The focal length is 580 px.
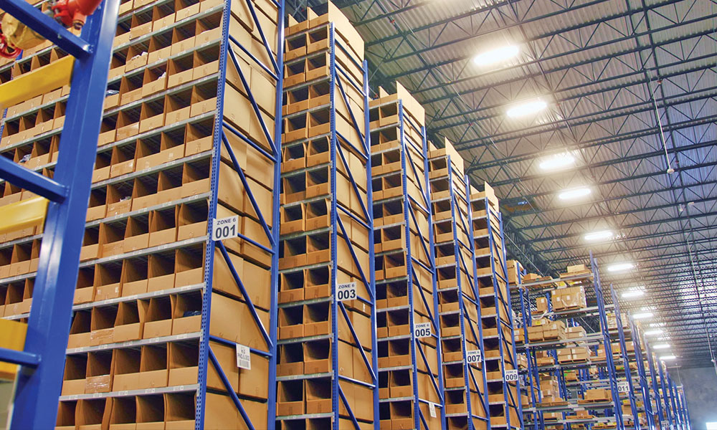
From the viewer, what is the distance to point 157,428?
219 inches

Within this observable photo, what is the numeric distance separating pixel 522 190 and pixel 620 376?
28.1 feet

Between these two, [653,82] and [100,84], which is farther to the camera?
[653,82]

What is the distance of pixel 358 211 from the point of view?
9203mm

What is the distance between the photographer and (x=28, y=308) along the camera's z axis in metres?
7.04

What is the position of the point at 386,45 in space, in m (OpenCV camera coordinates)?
(0.84, -5.16, 17.78)

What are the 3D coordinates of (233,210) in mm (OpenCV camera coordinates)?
(-1414, -53, 6605)

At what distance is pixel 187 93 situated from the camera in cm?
736

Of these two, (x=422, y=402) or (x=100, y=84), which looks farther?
(x=422, y=402)

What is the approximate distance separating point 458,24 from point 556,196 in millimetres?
10438

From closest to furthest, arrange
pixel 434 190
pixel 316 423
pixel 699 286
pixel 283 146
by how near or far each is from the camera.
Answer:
pixel 316 423, pixel 283 146, pixel 434 190, pixel 699 286

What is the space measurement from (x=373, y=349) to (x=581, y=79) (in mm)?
13798

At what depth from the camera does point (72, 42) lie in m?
2.55

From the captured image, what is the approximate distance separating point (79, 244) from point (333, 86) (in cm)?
699

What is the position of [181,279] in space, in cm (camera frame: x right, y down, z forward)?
(-184, 67, 606)

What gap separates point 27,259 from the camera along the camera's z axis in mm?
7680

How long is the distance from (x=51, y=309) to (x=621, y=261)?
32116 millimetres

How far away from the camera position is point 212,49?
7.31 metres

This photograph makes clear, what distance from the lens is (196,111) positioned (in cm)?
677

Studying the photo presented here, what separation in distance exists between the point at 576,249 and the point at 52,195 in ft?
98.5

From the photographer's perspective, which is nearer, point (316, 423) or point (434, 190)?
point (316, 423)

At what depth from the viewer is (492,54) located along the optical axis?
16.6m

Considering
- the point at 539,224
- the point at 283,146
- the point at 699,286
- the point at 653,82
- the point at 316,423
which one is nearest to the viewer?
the point at 316,423
